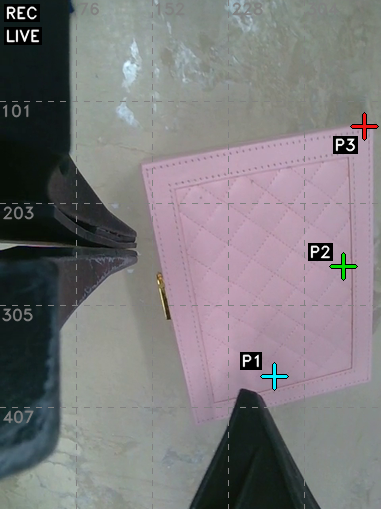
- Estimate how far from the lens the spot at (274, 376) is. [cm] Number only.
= 29.9
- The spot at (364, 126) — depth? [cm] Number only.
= 24.5
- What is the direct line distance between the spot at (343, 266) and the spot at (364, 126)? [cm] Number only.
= 10.4
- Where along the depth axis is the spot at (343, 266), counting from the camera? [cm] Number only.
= 27.2
